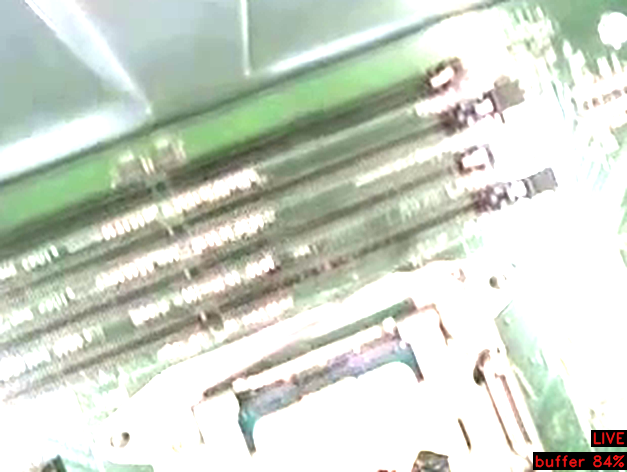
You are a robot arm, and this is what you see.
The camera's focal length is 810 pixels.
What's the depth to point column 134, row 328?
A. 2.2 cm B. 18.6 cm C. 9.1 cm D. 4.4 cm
B
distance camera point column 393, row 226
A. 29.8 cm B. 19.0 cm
B
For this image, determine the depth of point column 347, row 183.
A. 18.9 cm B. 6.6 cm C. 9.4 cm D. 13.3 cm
A
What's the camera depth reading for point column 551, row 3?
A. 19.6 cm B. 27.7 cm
A
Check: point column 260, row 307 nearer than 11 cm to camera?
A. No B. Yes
A
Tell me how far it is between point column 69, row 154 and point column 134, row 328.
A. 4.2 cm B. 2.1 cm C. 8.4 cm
A
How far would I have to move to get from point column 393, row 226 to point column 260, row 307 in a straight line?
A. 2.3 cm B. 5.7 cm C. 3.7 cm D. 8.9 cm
C
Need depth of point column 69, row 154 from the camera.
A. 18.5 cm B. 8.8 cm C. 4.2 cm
A
